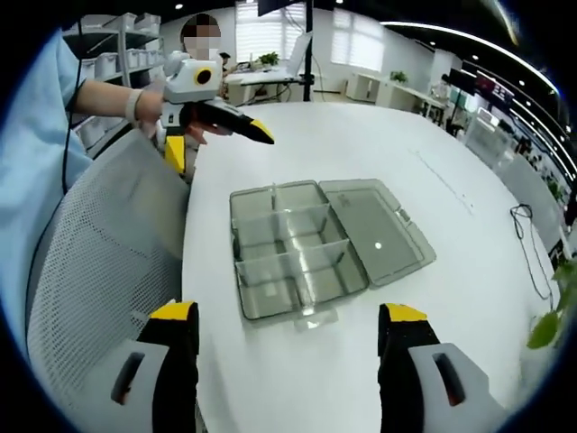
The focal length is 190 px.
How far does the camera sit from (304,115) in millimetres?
587

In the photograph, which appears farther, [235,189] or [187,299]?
[235,189]

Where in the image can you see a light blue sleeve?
(36, 180)

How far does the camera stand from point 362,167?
0.367 m

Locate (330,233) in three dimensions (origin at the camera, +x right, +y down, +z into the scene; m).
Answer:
(0.051, 0.015, 0.230)

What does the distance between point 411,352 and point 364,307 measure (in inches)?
4.61

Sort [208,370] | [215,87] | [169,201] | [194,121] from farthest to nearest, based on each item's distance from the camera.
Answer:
[169,201], [194,121], [215,87], [208,370]

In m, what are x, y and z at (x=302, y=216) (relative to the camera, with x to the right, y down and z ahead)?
(0.016, -0.005, 0.222)

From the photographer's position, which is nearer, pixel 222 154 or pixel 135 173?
pixel 135 173

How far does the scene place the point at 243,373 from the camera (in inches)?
5.42

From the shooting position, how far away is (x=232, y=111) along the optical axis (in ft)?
0.751

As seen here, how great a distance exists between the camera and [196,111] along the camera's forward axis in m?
0.224

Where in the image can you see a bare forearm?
(100, 100)

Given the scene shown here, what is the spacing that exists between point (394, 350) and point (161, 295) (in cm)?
26.6

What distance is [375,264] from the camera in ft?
0.627

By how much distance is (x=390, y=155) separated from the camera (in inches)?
16.30

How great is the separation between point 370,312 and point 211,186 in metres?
0.315

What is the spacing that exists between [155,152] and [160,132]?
0.379ft

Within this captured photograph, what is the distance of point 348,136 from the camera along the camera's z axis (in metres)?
0.471
